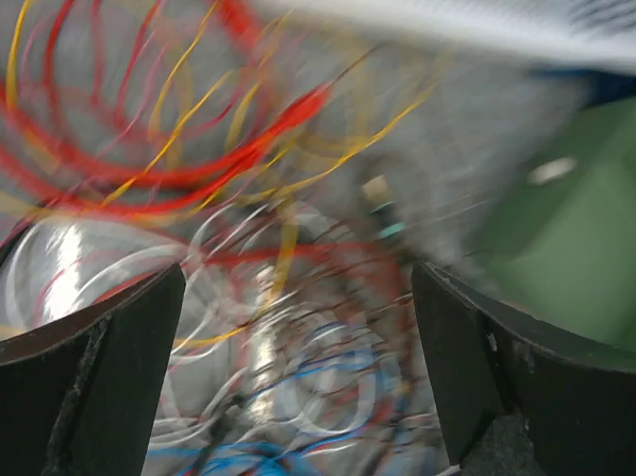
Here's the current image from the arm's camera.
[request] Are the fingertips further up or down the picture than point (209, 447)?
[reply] up
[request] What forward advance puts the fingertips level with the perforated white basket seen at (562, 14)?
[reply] 28.4cm
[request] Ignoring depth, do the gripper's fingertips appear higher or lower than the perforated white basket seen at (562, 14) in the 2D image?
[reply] lower
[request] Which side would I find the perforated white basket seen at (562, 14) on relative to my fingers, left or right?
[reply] right
